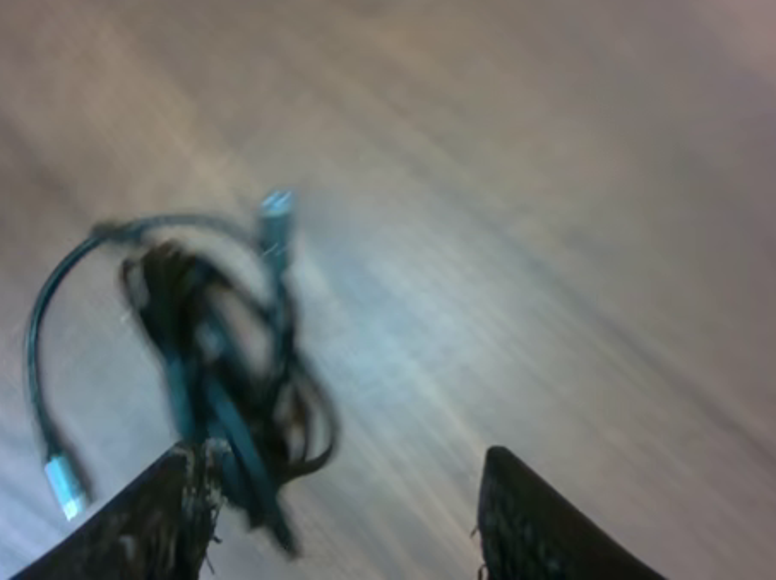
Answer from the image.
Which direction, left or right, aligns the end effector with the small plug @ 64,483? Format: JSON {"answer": "left"}
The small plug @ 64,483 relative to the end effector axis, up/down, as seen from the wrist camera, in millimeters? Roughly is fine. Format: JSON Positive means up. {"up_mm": -132}
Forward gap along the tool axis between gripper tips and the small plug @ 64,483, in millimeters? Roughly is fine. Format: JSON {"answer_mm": 125}
